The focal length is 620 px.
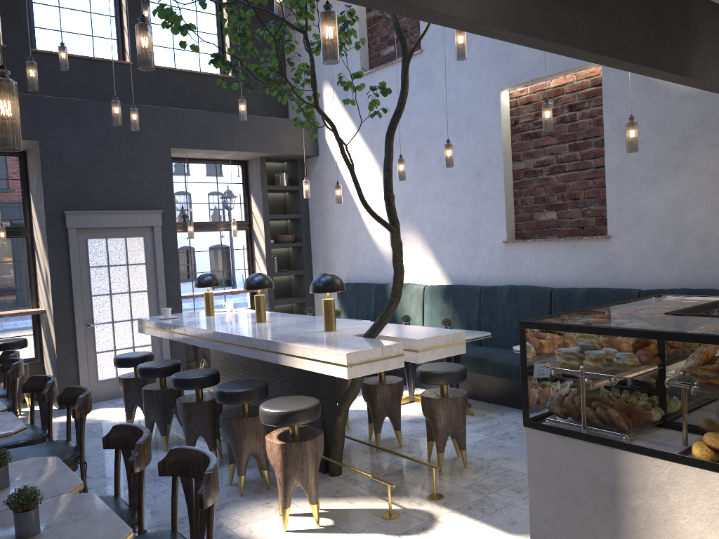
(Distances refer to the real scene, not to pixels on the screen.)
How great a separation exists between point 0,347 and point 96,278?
48.3 inches

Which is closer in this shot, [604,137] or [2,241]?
[604,137]

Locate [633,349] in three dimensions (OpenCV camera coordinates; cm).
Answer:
(98, 27, 223)

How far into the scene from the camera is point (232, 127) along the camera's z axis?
8304 millimetres

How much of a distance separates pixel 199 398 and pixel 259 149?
4613mm

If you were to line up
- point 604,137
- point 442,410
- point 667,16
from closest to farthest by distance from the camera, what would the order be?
point 667,16, point 442,410, point 604,137

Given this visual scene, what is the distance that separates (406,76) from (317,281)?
1.49m

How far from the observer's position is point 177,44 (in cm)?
884

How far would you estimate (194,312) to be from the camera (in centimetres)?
648

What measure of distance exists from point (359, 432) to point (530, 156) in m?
3.32

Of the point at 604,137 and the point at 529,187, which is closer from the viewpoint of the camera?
the point at 604,137

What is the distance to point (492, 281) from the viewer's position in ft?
22.3

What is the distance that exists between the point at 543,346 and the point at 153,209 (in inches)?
243

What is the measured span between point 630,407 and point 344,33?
3.02 m

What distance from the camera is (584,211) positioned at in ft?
19.8

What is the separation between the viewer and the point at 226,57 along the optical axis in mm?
9200

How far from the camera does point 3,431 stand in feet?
11.1

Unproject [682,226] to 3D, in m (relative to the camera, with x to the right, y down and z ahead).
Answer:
(2.69, -0.41, 5.17)

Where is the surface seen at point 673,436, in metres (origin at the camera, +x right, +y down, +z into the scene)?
(1.08, 0.56, 2.14)

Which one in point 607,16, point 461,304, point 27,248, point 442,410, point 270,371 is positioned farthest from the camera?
point 27,248

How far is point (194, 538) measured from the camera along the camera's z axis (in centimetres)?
253

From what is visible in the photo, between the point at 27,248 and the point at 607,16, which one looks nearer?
the point at 607,16

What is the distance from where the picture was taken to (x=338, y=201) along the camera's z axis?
286 inches
